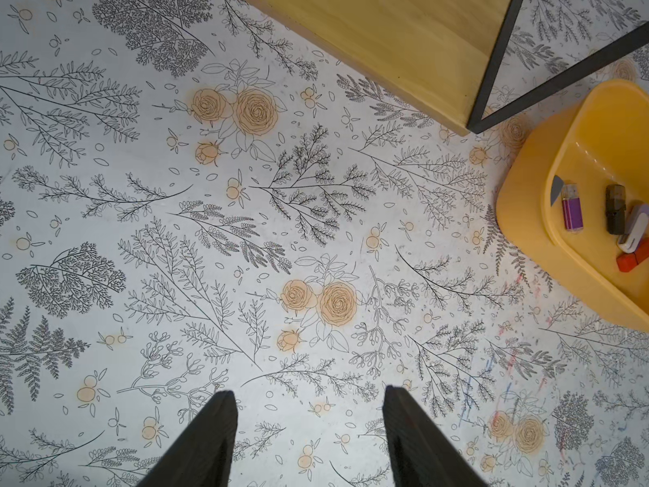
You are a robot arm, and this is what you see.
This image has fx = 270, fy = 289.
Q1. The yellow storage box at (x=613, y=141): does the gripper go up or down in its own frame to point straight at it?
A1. Move the gripper up.

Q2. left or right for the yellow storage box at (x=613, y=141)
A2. Hmm, right.

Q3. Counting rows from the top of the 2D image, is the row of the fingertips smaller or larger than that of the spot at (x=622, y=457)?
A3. The row number is smaller for the fingertips.

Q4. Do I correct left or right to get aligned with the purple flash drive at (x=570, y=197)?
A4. The answer is right.

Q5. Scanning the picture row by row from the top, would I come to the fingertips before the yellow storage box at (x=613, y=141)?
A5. No.

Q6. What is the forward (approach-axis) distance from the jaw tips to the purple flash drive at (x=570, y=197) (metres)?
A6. Something like 0.227 metres.

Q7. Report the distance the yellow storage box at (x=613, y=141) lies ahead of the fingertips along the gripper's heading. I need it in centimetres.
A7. About 23.8 centimetres.

